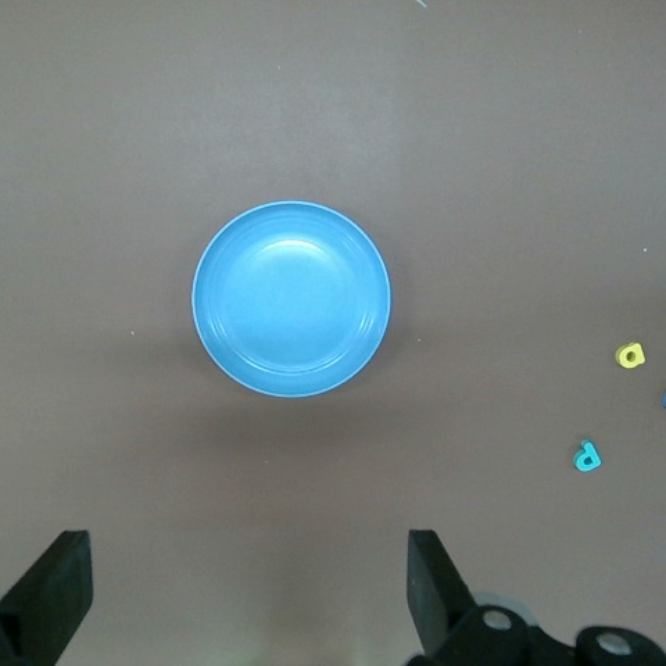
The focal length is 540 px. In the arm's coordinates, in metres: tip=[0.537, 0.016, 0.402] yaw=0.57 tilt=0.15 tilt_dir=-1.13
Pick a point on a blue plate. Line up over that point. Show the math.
Blue plate: at (290, 299)
Going straight down, the gripper lands at: (282, 306)
Error right in the picture ≈ 0.008 m
Error up in the picture ≈ 0.008 m
Picture right, in the arm's axes = (cos(yaw), sin(yaw)) = (cos(0.57), sin(0.57)) = (0.842, 0.540)
Picture up, in the arm's axes = (-sin(yaw), cos(yaw)) = (-0.540, 0.842)
Move = error right × picture right + error up × picture up = 0.008 × (0.842, 0.540) + 0.008 × (-0.540, 0.842) = (0.002, 0.011) m
Goal = tip + move = (0.537, 0.016) + (0.002, 0.011) = (0.539, 0.027) m
Length of the move = √(0.002² + 0.011²) = 0.011 m
Already lined up (within 0.02 m)? 0.011 < 0.02, so yes
